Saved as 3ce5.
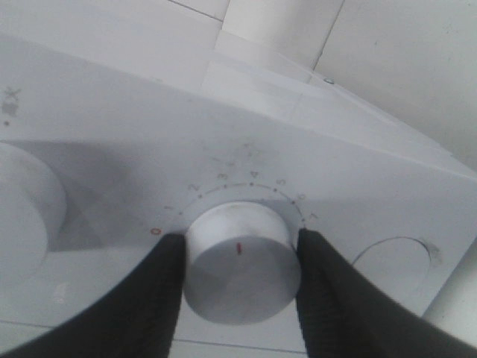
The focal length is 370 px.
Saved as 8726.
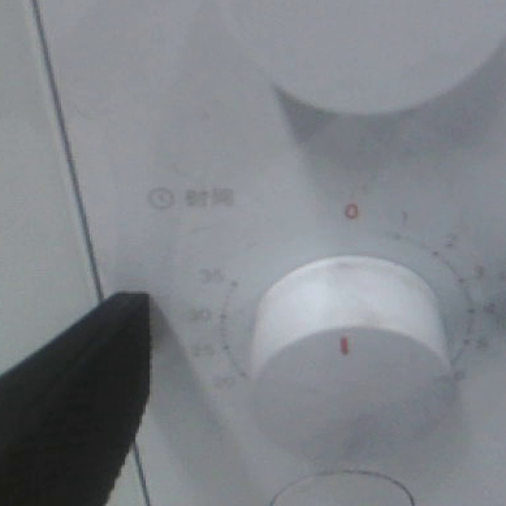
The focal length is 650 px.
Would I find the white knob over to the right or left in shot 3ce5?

Left.

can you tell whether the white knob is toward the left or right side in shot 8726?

Right.

